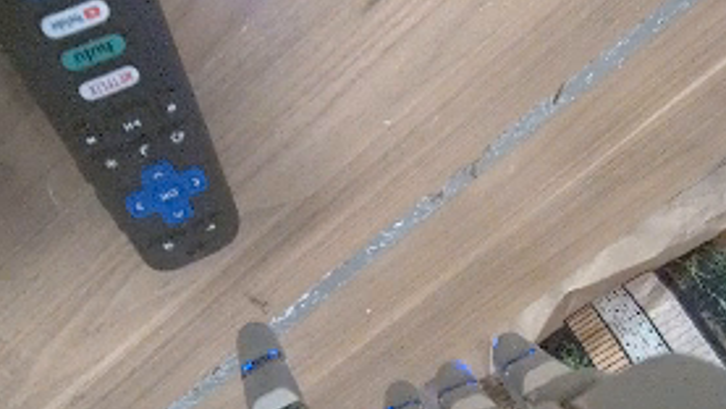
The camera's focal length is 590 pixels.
distance from camera to the spot at pixel (114, 77) (mm): 172
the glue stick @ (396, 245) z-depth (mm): No glue stick in this image.
